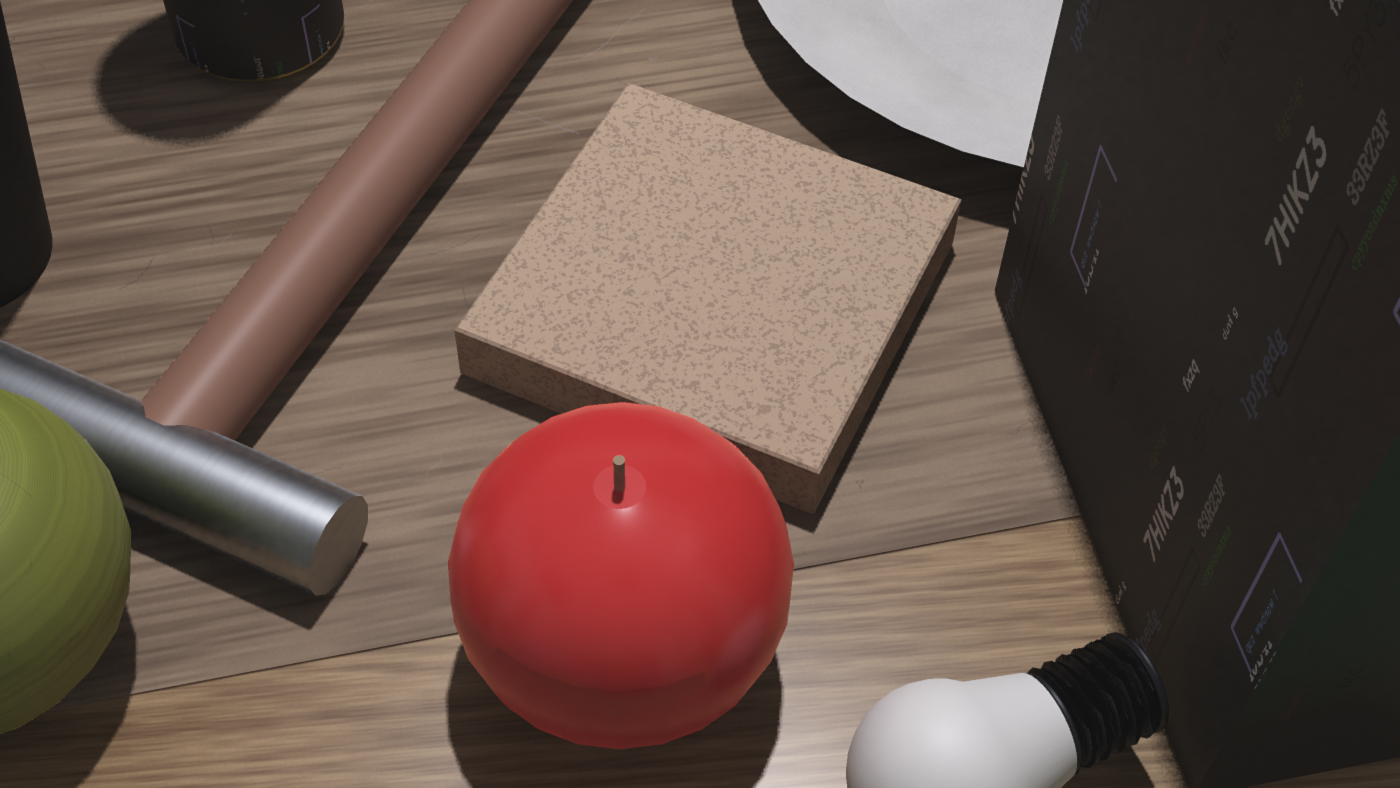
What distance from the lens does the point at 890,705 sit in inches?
16.22

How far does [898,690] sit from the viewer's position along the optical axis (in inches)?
16.43

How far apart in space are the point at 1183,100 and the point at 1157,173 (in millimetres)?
23

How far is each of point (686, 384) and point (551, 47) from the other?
154mm

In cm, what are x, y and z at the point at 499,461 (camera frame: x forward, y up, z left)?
(41.8, -1.5, 4.5)

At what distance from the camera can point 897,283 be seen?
1.651 feet

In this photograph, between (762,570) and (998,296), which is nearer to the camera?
(762,570)

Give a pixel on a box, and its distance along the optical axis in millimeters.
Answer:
(714,285), 501 millimeters

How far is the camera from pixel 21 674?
0.401 metres

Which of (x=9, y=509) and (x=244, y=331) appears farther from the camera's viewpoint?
(x=244, y=331)

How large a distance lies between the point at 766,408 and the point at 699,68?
148 mm

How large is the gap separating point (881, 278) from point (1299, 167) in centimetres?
17.7

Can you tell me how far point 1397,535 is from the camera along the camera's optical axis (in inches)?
13.72

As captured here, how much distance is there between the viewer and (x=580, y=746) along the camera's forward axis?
1.454 ft

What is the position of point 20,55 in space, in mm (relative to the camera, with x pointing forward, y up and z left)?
(577, 105, 211)

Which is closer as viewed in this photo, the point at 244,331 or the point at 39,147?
the point at 244,331

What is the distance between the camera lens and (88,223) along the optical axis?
53.6 cm

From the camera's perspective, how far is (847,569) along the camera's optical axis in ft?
1.556
